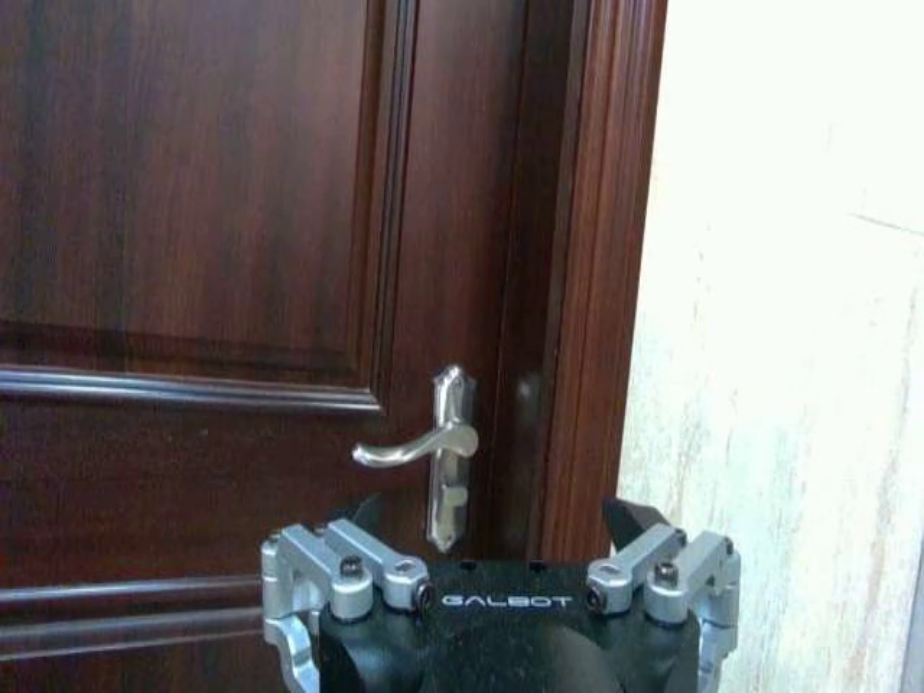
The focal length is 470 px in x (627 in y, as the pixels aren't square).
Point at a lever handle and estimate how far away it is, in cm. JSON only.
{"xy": [456, 439], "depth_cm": 44.9}
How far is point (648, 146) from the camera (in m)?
0.400
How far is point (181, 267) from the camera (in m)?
0.400
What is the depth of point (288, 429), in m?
0.436
